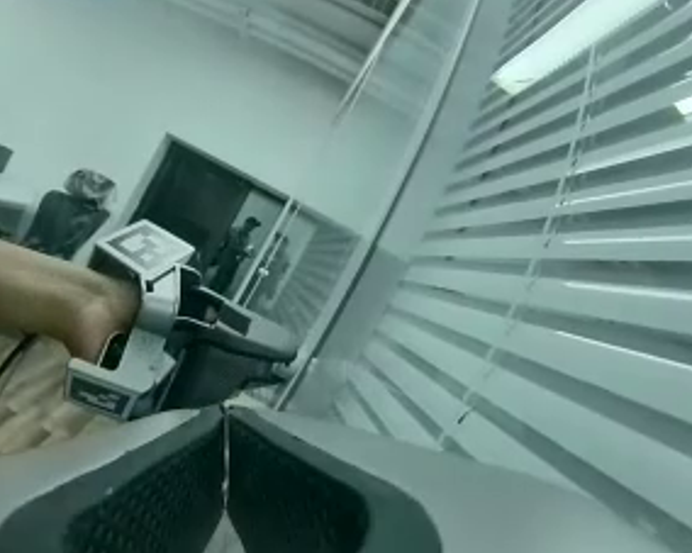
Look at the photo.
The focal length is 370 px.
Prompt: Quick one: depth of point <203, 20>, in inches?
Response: 108.7 inches.

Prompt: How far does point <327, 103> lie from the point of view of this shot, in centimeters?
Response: 322.5 centimeters.

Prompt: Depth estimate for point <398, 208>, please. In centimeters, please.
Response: 34.7 centimeters.

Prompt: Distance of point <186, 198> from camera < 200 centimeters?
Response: Nope.

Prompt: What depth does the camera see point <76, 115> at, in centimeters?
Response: 253.2 centimeters.

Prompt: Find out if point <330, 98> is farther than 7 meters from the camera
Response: Nope.

